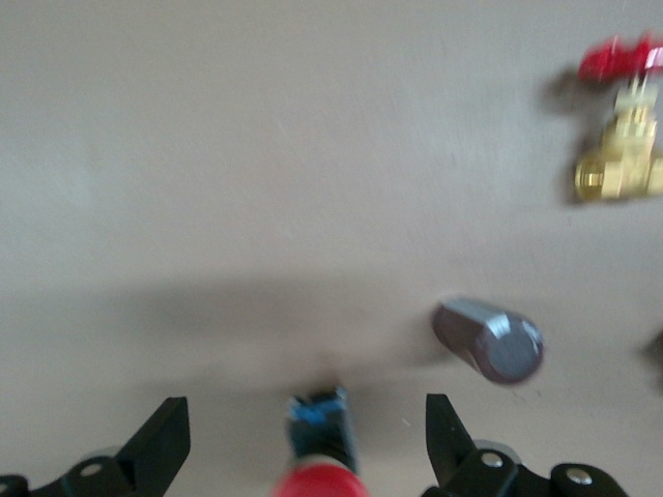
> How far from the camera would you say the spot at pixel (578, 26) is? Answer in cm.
about 20.7 cm
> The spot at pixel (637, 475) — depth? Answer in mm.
about 230 mm
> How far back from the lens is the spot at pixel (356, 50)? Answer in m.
about 0.208 m
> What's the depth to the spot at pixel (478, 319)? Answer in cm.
about 17.0 cm
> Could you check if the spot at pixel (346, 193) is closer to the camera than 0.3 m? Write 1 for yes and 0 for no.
1
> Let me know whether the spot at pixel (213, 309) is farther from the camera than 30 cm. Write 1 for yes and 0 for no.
0
